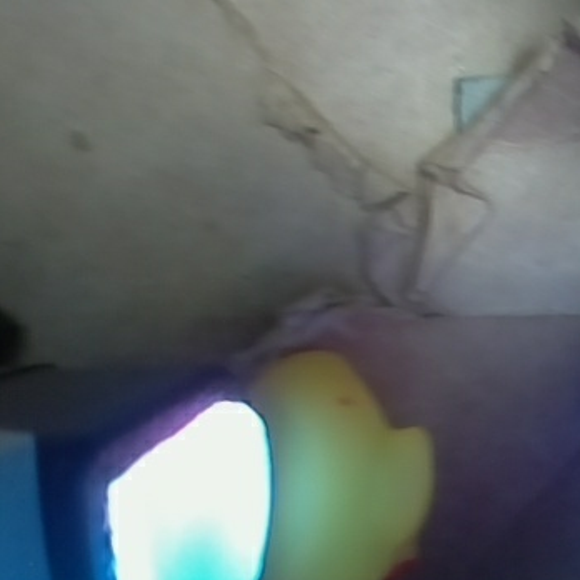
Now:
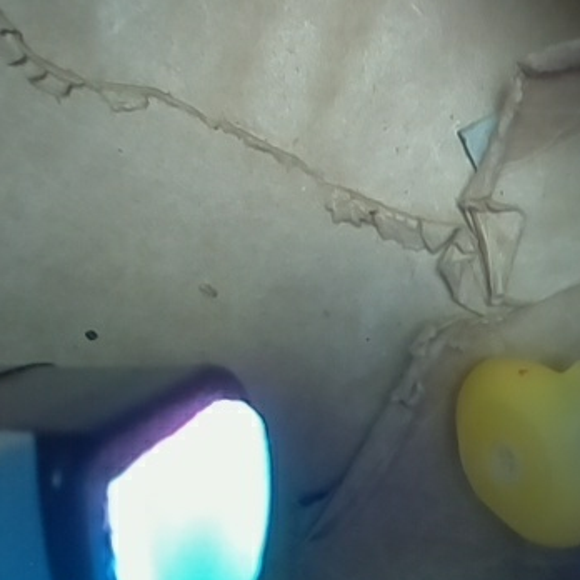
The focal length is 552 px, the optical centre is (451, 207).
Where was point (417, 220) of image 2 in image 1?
[362, 163]
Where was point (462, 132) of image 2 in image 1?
[462, 81]
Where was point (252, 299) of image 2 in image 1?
[126, 172]
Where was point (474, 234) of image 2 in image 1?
[422, 207]
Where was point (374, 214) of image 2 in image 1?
[314, 133]
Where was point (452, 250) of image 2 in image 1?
[388, 216]
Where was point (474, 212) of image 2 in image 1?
[433, 181]
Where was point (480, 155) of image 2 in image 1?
[471, 117]
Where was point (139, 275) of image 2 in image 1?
[3, 87]
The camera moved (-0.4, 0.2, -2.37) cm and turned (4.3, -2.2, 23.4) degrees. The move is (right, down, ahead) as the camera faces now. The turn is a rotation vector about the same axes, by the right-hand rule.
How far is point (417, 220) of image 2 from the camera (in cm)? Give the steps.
In image 1: (362, 163)
Lens distortion: small
Without the rotation = (362, 163) rotated by (-4.3, 2.2, -23.4) degrees = (381, 238)
Shift in x = 381 - 417 = -36 px
Pixels from centre = 381 - 451 = -70 px
Depth = (focal length · move right - pixels from centre · move ahead) / shift = (552 · (-0.4) - (-70) · (-2.37)) / (-36) = (-220.8 - 165.9) / (-36) = -386.7 / (-36) = 10.7 cm
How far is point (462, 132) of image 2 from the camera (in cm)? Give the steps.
In image 1: (462, 81)
Lens distortion: small
Without the rotation = (462, 81) rotated by (-4.3, 2.2, -23.4) degrees = (440, 124)
Shift in x = 440 - 462 = -22 px
Pixels from centre = 440 - 451 = -11 px
Depth = (focal length · move right - pixels from centre · move ahead) / shift = (552 · (-0.4) - (-11) · (-2.37)) / (-22) = (-220.8 - 26.07) / (-22) = -246.87 / (-22) = 11.2 cm
